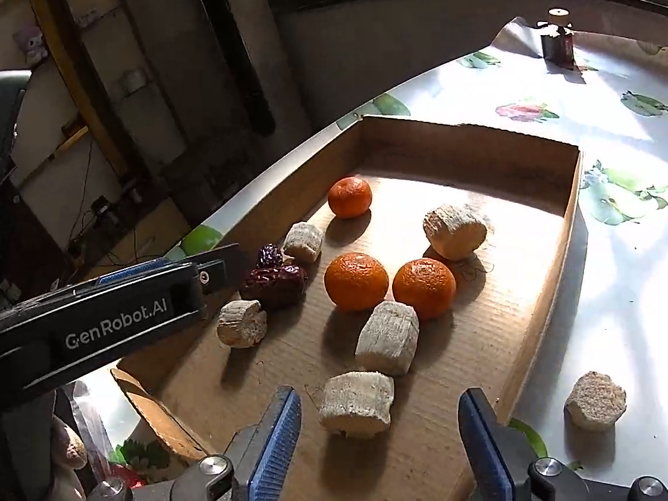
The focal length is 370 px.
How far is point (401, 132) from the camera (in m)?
0.300
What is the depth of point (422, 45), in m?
1.240
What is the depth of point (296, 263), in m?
0.250
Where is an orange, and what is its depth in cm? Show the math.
Pixel: (424, 284)
Opposite edges: (401, 267), (450, 306)
Apparent size = √((450 − 401)² + (306 − 267)²) = 63 px
Real size ≈ 3.3 cm
Distance = focal length × real size ÷ apparent size = 370 × 3.3 ÷ 63 = 19.4 cm
